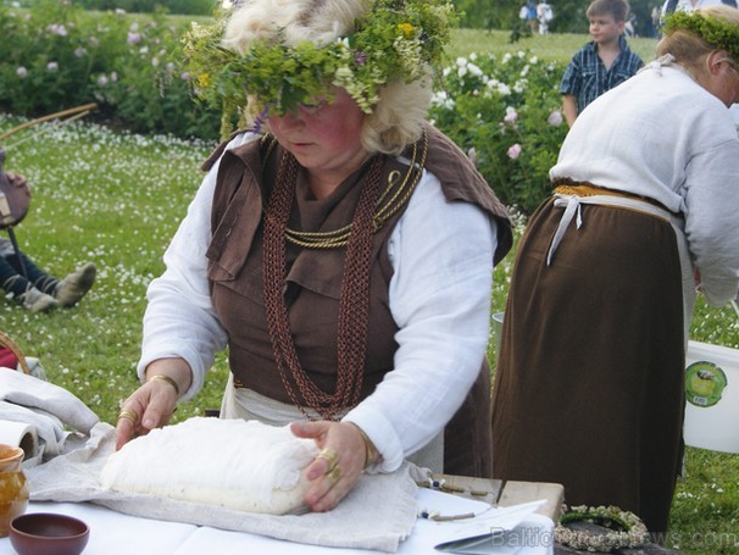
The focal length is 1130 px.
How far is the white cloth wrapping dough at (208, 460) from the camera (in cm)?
202.5
